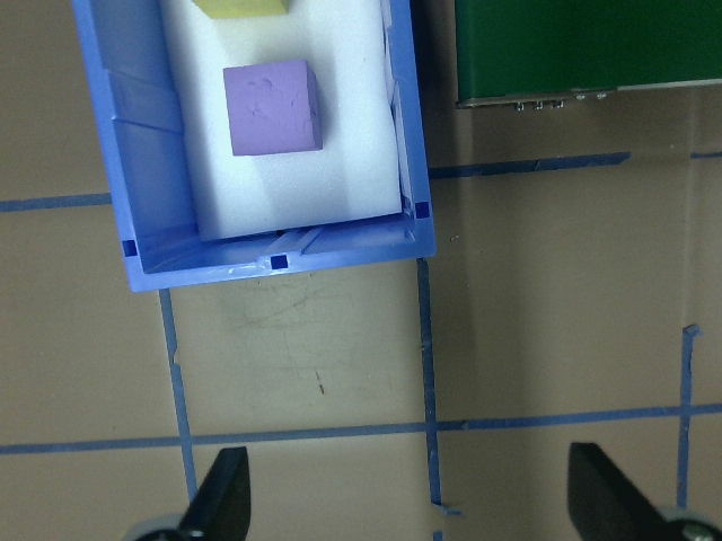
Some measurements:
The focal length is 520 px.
| true distance the point at (346, 36) to the point at (274, 432) | 37.2 cm |
| camera-to-purple block at pixel (272, 107) distance | 37.5 cm |
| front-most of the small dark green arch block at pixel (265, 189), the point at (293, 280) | not found |
